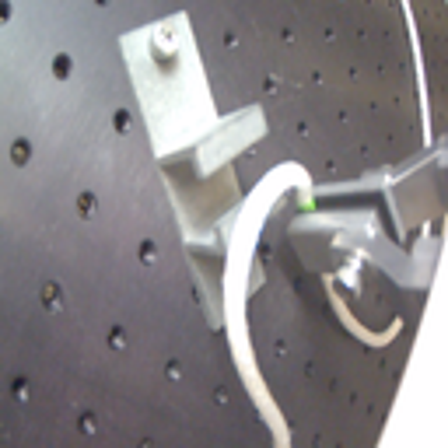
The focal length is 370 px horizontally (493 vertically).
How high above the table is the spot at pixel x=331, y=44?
The spot at pixel x=331, y=44 is 0.0 centimeters above the table.

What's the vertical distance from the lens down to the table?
The camera is 11.2 centimeters above the table.

